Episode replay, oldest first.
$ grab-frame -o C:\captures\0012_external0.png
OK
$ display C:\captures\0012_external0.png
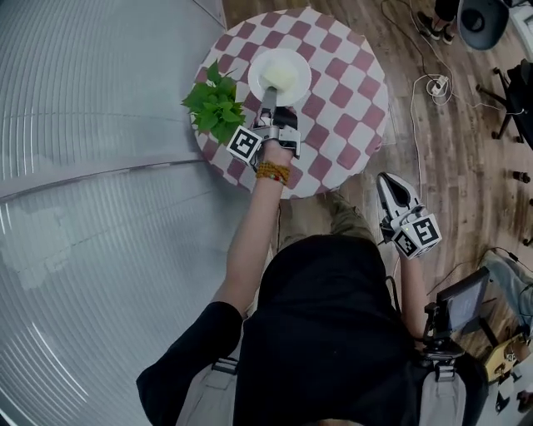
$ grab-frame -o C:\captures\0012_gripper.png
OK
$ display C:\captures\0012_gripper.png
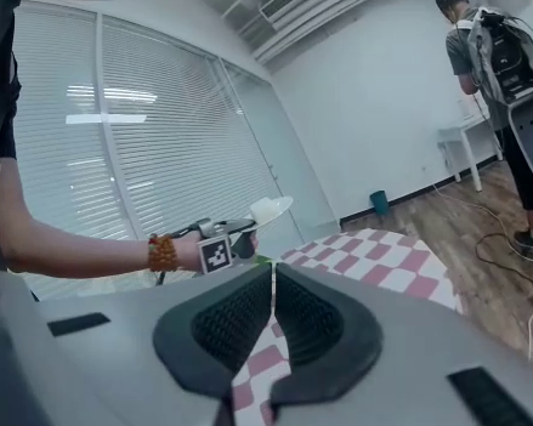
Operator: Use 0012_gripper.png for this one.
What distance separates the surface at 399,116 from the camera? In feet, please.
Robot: Around 5.9ft
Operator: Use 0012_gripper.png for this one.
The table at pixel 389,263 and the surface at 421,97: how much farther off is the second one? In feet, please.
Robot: Around 3.5ft
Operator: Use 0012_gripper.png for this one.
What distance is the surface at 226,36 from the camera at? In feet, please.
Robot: Around 5.0ft
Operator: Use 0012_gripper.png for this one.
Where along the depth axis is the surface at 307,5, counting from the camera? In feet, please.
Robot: Around 4.2ft
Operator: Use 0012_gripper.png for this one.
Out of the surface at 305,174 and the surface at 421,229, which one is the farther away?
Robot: The surface at 305,174
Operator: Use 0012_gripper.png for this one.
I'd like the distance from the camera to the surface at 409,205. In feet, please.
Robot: Around 6.5ft
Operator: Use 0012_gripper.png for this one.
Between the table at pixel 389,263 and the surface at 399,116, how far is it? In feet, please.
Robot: Around 7.5ft
